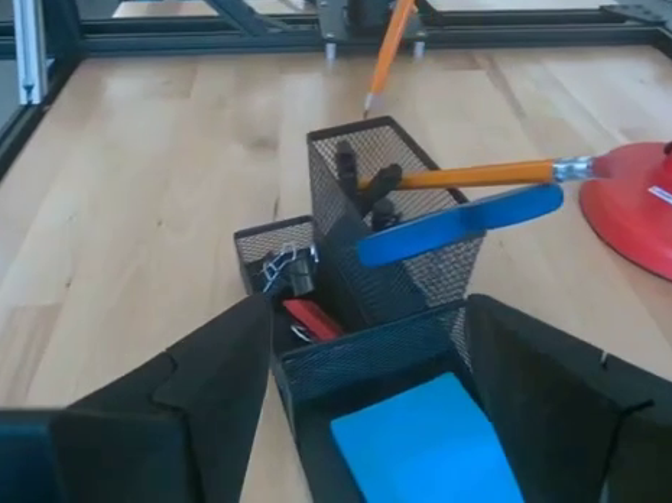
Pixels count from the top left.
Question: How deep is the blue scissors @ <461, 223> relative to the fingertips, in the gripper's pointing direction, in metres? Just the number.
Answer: 0.053

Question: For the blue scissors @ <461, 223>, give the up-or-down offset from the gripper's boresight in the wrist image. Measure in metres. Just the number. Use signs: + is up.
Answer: +0.007

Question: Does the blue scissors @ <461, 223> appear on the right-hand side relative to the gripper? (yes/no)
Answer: Yes

